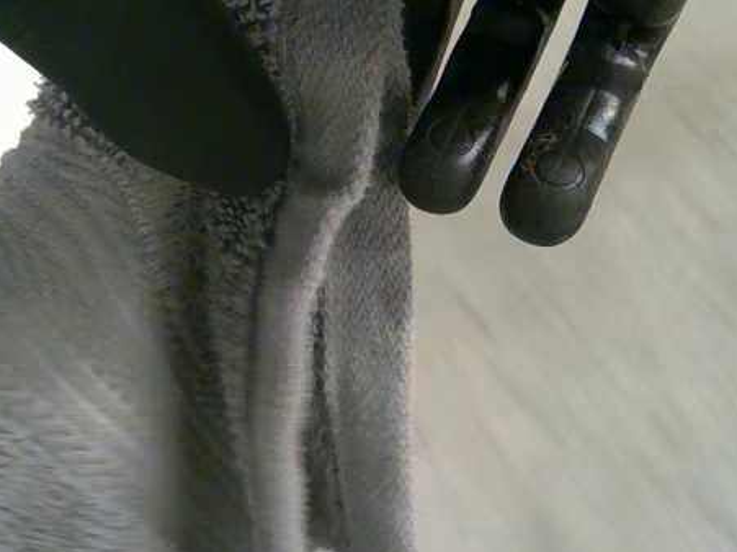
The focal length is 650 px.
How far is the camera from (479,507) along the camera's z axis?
23.33 inches

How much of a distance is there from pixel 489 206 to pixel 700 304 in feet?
0.652

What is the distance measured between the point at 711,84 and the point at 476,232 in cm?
24.5

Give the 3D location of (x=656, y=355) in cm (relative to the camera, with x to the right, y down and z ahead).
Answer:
(24.4, 6.7, 55.9)

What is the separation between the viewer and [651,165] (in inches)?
22.67

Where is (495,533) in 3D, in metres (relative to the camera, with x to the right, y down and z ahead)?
(0.111, 0.225, 0.586)

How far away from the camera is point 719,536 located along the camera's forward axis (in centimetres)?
53.1

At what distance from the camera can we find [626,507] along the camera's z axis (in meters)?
0.554

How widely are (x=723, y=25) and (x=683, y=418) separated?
0.348 meters

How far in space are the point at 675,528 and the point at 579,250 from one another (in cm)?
23.9

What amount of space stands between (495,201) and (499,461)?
238 millimetres

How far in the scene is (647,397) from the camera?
0.558m

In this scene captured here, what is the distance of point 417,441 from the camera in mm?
617

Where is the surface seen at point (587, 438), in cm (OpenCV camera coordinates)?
(18.8, 13.9, 57.0)

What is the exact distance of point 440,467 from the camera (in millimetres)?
607

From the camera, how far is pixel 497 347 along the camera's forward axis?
60.3cm

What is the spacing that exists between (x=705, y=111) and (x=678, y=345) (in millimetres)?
207

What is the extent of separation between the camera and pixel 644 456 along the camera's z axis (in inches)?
21.80
